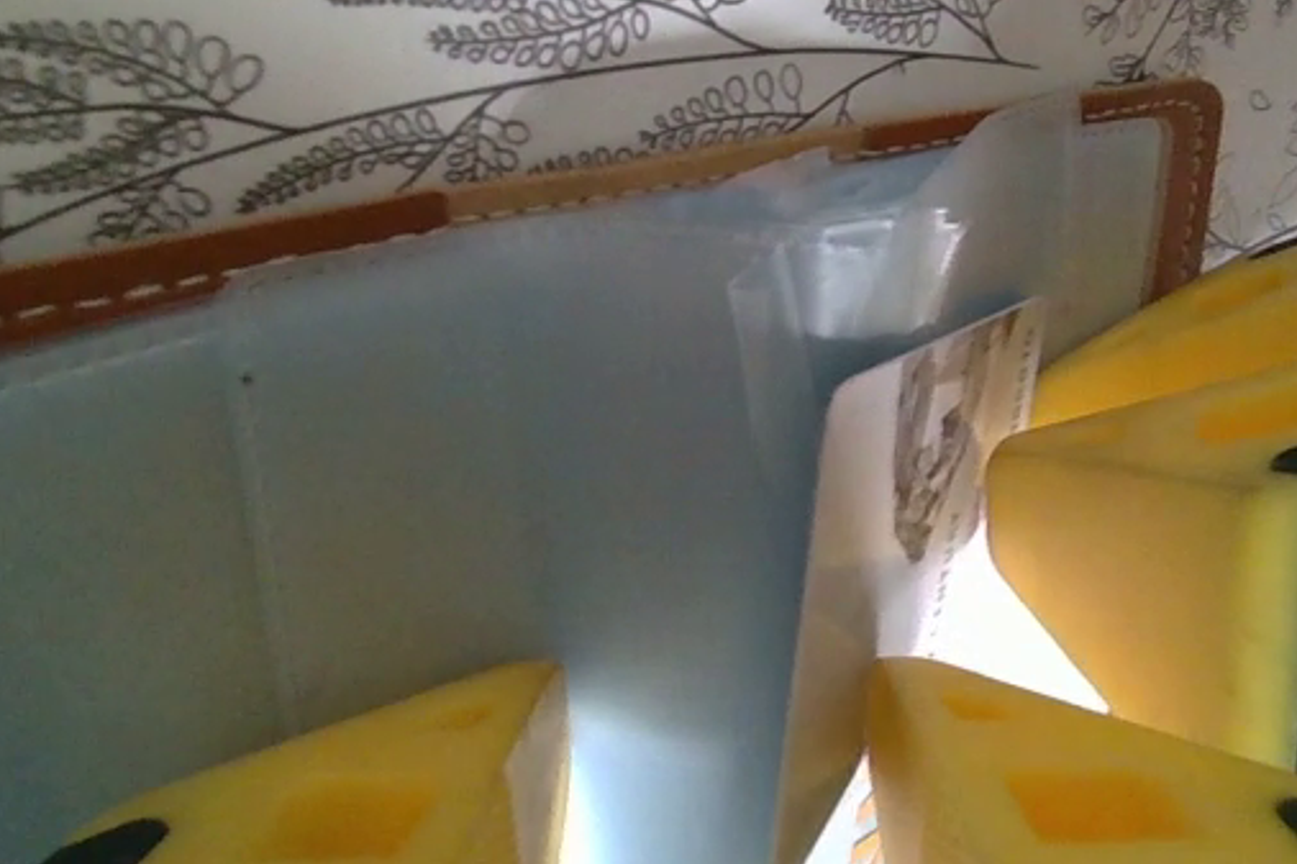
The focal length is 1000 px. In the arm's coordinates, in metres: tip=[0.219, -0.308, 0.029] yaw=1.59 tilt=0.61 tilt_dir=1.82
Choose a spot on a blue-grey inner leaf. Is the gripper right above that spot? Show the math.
Blue-grey inner leaf: pixel (385, 493)
Spot straight below the gripper: (708, 691)
Gap right in the image ≈ -0.025 m
Gap up in the image ≈ 0.026 m
Image right, in the arm's axes = (cos(yaw), sin(yaw)) = (cos(1.59), sin(1.59)) = (-0.019, 1.000)
Image up, in the arm's axes = (-sin(yaw), cos(yaw)) = (-1.000, -0.019)
Move = gap right * image right + gap up * image up = -0.025 * (-0.019, 1.000) + 0.026 * (-1.000, -0.019) = (-0.026, -0.025) m
Goal = tip + move = (0.219, -0.308) + (-0.026, -0.025) = (0.193, -0.333) m
Distance to move = sqrt((-0.026)^2 + (-0.025)^2) = 0.036 m
Lined up (within 0.02 m)? 0.036 >= 0.02, so no
